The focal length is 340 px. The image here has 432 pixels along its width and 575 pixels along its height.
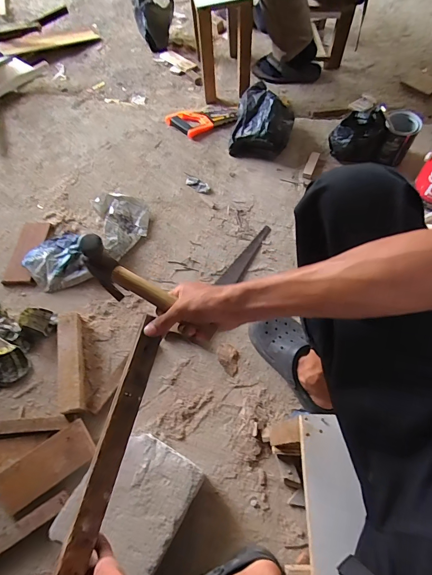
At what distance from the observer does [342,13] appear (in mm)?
1267

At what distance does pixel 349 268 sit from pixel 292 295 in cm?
6.9

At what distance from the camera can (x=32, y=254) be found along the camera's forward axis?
3.060 ft

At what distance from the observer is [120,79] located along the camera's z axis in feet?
4.52

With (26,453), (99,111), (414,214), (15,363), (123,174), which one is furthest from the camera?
(99,111)

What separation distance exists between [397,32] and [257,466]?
73.45 inches

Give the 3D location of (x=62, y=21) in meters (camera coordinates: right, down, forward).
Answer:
(-0.681, -1.175, 1.578)

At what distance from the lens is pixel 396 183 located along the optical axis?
413 mm

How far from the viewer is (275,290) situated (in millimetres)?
404

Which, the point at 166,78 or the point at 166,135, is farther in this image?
the point at 166,78

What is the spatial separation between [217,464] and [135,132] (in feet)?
3.47

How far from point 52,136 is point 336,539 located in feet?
4.45

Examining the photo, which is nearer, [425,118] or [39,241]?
[39,241]

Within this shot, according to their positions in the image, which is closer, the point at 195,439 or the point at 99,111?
the point at 195,439

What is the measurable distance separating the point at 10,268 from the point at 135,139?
57.9cm

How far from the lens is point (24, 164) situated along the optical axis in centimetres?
114.2

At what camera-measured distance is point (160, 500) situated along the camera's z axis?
2.017 ft

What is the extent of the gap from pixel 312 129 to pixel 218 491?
1148mm

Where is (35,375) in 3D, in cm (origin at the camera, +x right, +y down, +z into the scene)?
(-43.0, 21.3, 80.5)

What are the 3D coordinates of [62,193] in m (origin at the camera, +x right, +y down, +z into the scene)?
(-0.472, -0.288, 1.069)

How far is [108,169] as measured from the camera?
1101 mm

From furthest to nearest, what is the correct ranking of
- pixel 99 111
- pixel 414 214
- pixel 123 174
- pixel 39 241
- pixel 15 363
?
1. pixel 99 111
2. pixel 123 174
3. pixel 39 241
4. pixel 15 363
5. pixel 414 214

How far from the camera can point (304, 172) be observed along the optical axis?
3.530 feet
